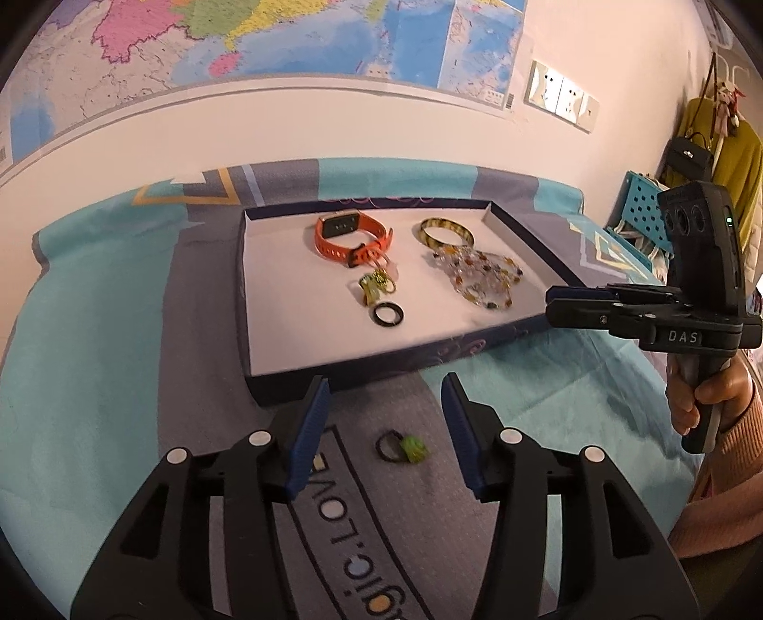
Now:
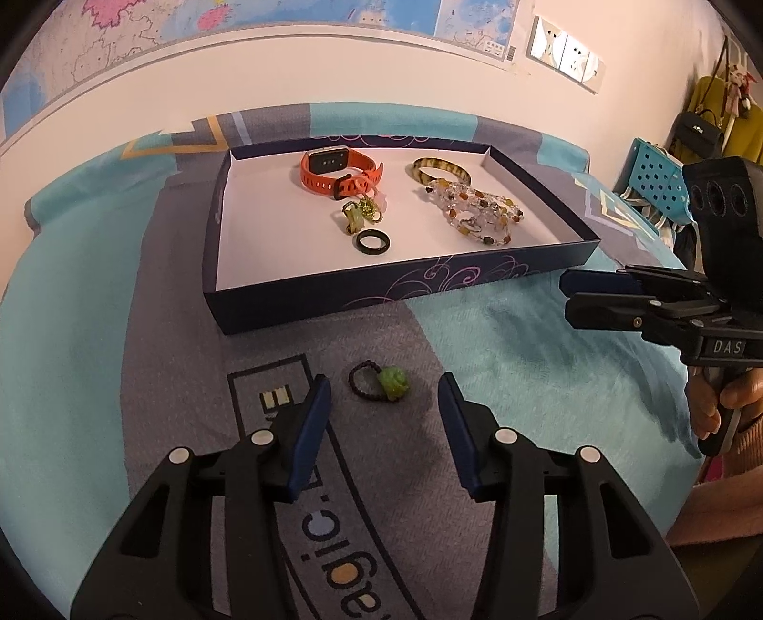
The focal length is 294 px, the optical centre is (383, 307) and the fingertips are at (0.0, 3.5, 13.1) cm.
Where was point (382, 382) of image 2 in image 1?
[404, 447]
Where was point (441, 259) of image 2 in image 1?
[453, 338]
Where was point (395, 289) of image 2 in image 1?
[412, 365]
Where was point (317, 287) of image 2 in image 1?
[347, 370]
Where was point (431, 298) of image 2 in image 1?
[442, 368]
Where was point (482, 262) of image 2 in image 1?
[488, 335]
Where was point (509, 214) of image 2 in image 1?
[510, 276]
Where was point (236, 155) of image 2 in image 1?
[251, 216]
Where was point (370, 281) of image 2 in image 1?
[390, 360]
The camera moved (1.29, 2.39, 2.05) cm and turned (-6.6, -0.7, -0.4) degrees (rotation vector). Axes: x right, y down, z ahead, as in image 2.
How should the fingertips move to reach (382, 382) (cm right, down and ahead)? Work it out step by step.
Same point in image 1: (404, 447)
Lens distortion: too large to triangulate
Estimated depth ≈ 12.6 cm
Right of the camera = (x − centre x) × depth ÷ focal length = (382 − 383) × 12.6 ÷ 294 = 0.0 cm
Down from the camera = (y − centre y) × depth ÷ focal length = (382 − 307) × 12.6 ÷ 294 = 3.2 cm
Offset = (right, down, depth) − fingertips = (0.0, 3.2, 12.6) − (0.0, 3.5, 13.1) = (0.0, -0.3, -0.5) cm
If I closed now, would that point be between the fingertips? yes
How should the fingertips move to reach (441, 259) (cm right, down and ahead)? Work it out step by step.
Same point in image 1: (453, 338)
Lens distortion: small
Without the rotation = (453, 338) rotated by (6.6, 0.7, 0.4) degrees = (456, 305)
Shift in y = 305 − 259 = 46 px
Pixels from centre = 305 − 307 = -2 px
Depth = (focal length × move down − pixels from centre × move ahead) ÷ shift = (294 × 2.39 − (-2) × 2.05) ÷ 46 = (702.66 − (-4.1)) ÷ 46 = 706.76 ÷ 46 = 15.4 cm
Right of the camera = (x − centre x) × depth ÷ focal length = (441 − 383) × 15.4 ÷ 294 = 3.0 cm
Down from the camera = (y − centre y) × depth ÷ focal length = (259 − 307) × 15.4 ÷ 294 = -2.5 cm
Offset = (right, down, depth) − fingertips = (3.0, -2.5, 15.4) − (0.0, 3.5, 13.1) = (3.0, -6.0, 2.3) cm
If I closed now, would that point be between the fingertips? no
